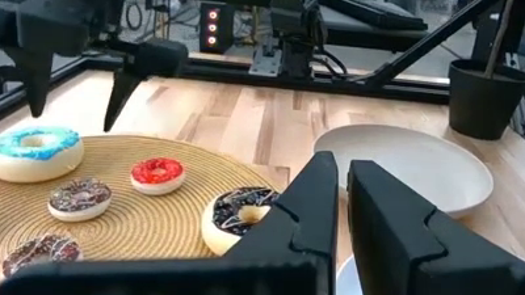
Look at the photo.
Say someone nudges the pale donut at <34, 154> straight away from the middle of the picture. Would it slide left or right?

left

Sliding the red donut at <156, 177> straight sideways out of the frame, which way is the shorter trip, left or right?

left

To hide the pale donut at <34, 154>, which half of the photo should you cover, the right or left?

left

